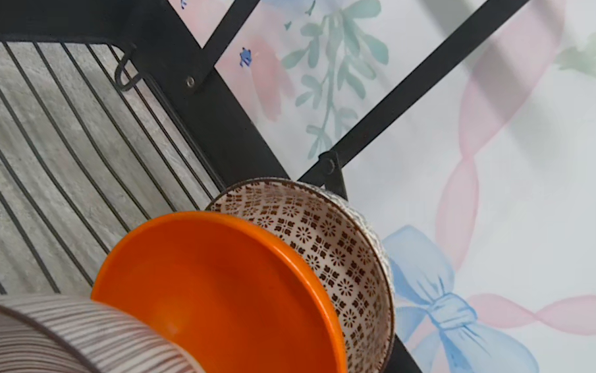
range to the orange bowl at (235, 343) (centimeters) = 18
